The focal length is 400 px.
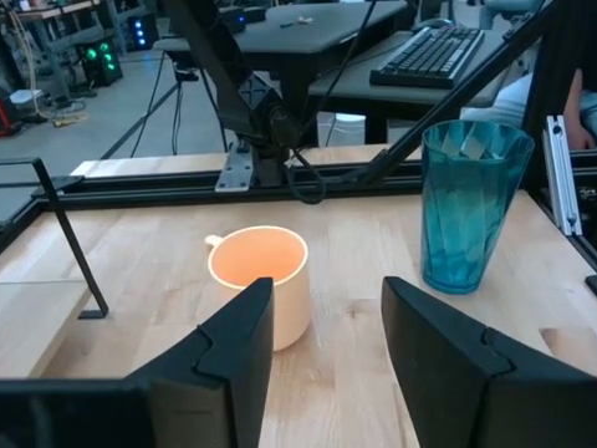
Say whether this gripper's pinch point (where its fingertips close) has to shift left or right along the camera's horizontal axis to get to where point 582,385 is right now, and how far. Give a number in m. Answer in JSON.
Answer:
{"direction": "right", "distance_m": 0.022}

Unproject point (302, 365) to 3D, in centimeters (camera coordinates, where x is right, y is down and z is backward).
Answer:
(0.4, 12.5, -35.4)

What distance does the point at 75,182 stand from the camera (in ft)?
2.126

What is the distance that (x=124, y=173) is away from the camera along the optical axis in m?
0.696

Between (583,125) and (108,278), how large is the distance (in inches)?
62.53

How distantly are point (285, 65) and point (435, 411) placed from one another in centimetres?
81.3

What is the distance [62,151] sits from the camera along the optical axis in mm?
3111

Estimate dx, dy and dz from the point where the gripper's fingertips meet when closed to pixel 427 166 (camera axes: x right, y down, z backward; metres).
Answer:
(0.105, -0.071, -0.247)

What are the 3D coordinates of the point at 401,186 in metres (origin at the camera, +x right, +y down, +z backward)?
(0.145, -0.054, -0.572)

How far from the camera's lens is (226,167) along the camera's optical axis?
0.635 m

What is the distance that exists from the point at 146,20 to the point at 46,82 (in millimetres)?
2165

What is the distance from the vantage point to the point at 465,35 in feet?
3.171

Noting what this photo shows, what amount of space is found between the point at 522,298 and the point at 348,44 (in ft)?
2.219

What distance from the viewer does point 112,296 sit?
0.446 m

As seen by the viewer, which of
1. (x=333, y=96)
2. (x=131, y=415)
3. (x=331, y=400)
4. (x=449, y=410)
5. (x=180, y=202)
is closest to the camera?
(x=131, y=415)

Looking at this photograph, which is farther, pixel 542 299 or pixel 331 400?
pixel 542 299

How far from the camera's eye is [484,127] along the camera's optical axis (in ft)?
1.239

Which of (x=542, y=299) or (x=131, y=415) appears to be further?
(x=542, y=299)

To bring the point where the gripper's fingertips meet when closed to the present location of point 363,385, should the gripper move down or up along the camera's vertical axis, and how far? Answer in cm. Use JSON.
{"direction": "down", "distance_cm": 11.4}

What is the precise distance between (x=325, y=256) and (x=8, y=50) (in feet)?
14.681

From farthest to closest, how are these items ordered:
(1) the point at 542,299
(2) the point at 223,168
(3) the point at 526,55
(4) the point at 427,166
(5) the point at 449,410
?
(2) the point at 223,168 > (3) the point at 526,55 > (1) the point at 542,299 > (4) the point at 427,166 > (5) the point at 449,410

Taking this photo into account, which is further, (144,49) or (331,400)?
(144,49)

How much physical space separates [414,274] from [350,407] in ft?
0.570

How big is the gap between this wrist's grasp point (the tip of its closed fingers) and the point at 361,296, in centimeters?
31.8

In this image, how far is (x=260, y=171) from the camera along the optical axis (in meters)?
0.581

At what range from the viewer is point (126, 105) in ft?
13.000

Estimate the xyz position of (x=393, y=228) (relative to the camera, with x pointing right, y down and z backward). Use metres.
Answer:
(0.120, 0.006, -0.512)
